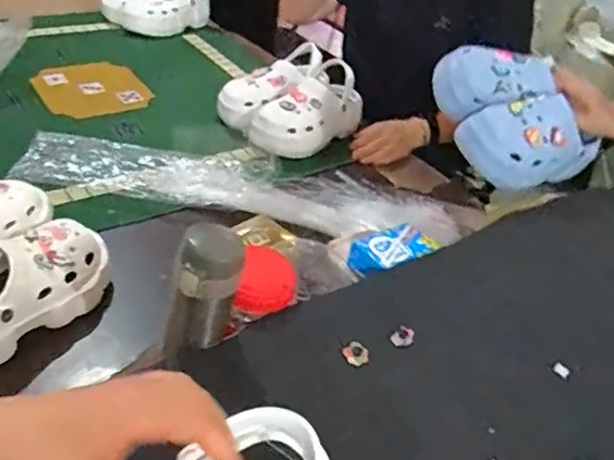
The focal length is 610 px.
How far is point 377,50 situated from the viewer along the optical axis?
4.616 feet

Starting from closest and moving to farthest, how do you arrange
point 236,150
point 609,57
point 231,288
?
point 231,288 → point 236,150 → point 609,57

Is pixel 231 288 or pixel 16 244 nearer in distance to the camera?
pixel 231 288

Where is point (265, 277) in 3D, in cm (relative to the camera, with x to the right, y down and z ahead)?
(-4.6, 5.2, 65.8)

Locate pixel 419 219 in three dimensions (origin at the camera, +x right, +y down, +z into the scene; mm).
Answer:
(184, -18, 1031)

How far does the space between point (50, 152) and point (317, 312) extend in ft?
1.84

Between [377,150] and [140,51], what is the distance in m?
0.63

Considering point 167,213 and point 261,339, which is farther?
point 167,213

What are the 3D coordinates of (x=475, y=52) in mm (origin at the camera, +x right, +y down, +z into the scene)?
(245, -261, 919)

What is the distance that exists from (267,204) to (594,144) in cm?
51.1

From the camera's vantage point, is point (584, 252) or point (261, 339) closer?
point (261, 339)

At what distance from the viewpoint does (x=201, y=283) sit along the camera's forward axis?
21.52 inches

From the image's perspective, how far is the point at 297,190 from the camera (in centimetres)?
100.5

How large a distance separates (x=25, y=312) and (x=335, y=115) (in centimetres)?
68.8

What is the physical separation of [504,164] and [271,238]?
1.140 ft

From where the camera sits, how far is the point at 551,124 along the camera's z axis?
904 millimetres

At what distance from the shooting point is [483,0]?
1.28 m

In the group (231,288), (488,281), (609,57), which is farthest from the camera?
(609,57)

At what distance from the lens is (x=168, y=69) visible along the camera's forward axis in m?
1.35

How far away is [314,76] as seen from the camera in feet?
3.83

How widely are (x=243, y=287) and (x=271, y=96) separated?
60.9 cm

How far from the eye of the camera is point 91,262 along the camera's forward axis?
0.74 m

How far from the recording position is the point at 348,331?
0.66m
